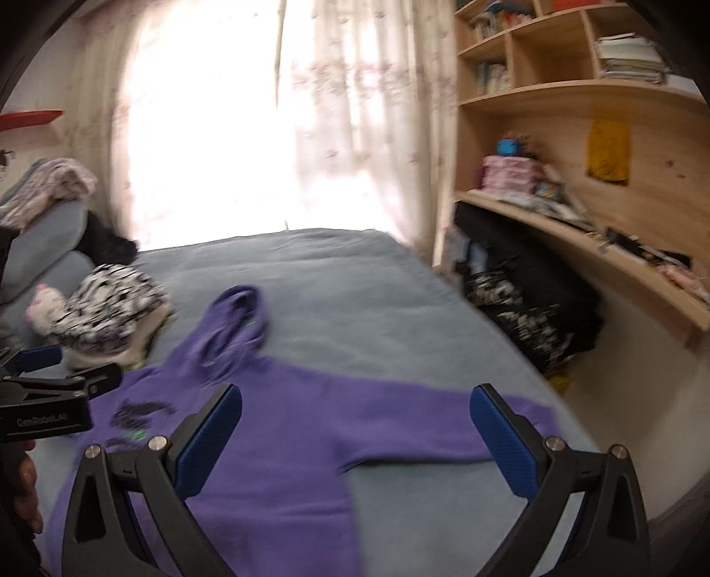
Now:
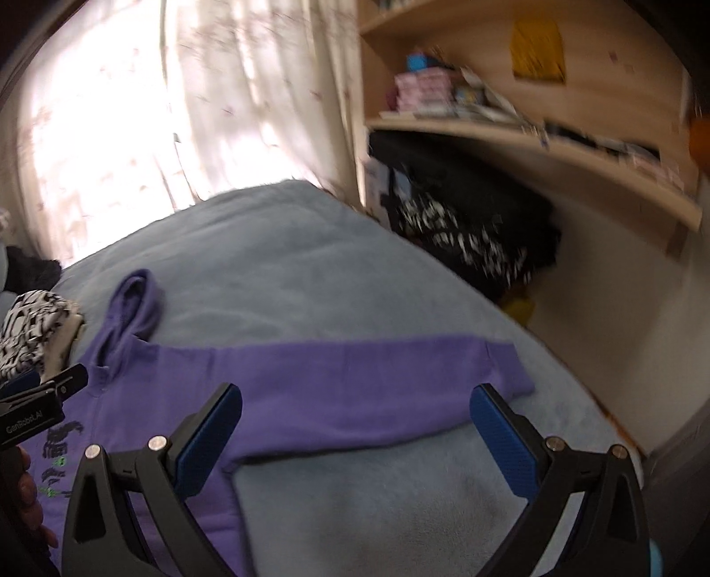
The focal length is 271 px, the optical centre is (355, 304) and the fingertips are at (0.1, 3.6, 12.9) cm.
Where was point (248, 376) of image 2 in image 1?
[361, 401]
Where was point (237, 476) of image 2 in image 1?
[351, 472]
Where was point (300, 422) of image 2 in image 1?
[407, 438]
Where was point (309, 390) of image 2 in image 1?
[412, 418]
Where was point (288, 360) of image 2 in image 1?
[395, 394]
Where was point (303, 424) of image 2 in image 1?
[410, 440]
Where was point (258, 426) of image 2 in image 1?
[375, 438]
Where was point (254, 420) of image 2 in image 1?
[370, 433]
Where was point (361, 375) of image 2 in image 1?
[449, 413]
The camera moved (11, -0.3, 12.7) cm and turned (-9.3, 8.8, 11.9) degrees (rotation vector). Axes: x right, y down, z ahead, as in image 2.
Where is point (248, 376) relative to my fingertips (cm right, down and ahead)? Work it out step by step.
In image 1: (361, 401)
Lens distortion: too large to triangulate
Depth by eye ≈ 33.2 cm
Right of the camera ≈ -14.3 cm
Down from the camera ≈ 9.6 cm
Offset = (right, down, depth) - fingertips = (-14.3, 9.6, 33.2) - (0.1, 3.6, 12.9) = (-14.4, 6.0, 20.3) cm
Would the fingertips close on that exact spot? no
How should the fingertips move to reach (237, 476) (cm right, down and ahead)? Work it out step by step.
In image 1: (351, 472)
Lens distortion: too large to triangulate
Depth by eye ≈ 22.4 cm
Right of the camera ≈ -12.5 cm
Down from the camera ≈ 18.1 cm
Offset = (right, down, depth) - fingertips = (-12.5, 18.1, 22.4) - (0.1, 3.6, 12.9) = (-12.6, 14.5, 9.5) cm
Would the fingertips close on that exact spot? no
